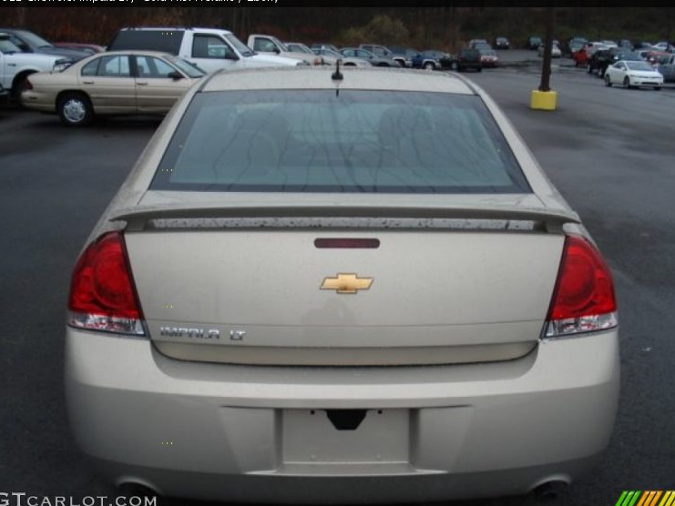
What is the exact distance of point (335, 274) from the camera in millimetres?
2545

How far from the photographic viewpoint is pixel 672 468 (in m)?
3.58

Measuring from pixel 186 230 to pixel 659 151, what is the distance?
1399 cm

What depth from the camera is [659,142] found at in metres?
16.5

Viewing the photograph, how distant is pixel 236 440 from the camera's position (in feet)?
8.27

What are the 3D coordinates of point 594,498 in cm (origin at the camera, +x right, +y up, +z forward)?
(103, -99, 334)

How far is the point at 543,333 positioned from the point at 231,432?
1026 millimetres

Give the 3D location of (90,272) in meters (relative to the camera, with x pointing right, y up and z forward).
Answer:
(-0.81, -0.06, 2.74)

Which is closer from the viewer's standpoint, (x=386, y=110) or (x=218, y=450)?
(x=218, y=450)

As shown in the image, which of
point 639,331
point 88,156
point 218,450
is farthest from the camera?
point 88,156

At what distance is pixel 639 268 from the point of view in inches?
271

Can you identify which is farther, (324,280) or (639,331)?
(639,331)

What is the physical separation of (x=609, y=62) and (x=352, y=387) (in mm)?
54982

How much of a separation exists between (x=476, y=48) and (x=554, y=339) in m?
63.0

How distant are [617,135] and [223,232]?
1638cm

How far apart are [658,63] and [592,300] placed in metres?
52.9

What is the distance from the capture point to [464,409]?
2524 mm

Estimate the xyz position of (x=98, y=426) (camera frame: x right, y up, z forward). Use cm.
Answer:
(-75, -55, 263)

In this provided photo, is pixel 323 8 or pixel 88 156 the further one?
pixel 323 8

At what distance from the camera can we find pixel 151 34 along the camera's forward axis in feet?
68.4

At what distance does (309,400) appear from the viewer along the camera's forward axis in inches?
98.6

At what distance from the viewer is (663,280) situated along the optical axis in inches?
257

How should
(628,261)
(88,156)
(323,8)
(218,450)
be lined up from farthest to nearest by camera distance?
(323,8) → (88,156) → (628,261) → (218,450)
